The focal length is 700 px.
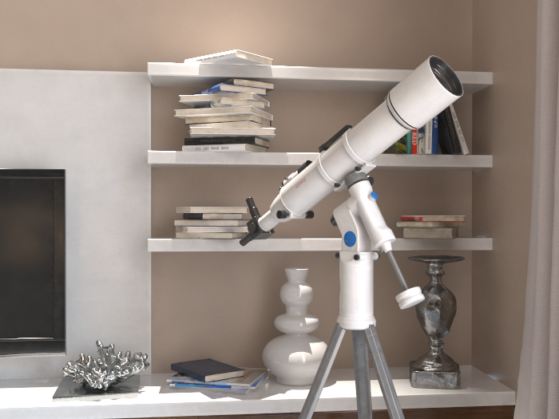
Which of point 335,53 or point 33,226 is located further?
point 335,53

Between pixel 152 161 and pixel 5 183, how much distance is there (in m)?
0.54

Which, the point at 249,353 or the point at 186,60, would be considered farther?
the point at 249,353

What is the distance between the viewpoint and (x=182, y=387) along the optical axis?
2.58 metres

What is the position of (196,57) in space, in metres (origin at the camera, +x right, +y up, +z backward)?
(-0.31, 0.57, -2.65)

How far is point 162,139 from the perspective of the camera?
9.36 feet

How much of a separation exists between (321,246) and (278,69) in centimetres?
69

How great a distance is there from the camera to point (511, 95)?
2560 millimetres

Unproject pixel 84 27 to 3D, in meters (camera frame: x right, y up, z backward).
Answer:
(-0.77, 0.72, -2.83)

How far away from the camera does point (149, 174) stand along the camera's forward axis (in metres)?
2.80

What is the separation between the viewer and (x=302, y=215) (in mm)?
1978

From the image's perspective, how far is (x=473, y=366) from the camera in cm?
293

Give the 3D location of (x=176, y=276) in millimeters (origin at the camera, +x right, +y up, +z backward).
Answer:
(-417, -271, -2853)

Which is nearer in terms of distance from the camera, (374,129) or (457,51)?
(374,129)

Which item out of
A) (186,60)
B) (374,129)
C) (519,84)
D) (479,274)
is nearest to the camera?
(374,129)

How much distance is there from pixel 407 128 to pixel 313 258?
50.2 inches

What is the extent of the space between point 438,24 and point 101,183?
5.05ft

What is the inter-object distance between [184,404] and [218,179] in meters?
0.92

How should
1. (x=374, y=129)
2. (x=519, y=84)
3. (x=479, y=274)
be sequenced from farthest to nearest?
(x=479, y=274)
(x=519, y=84)
(x=374, y=129)

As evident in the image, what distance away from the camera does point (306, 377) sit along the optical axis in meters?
2.60

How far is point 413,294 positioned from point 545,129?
664 millimetres

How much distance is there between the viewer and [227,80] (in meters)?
2.61

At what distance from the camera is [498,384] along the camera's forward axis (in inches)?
103
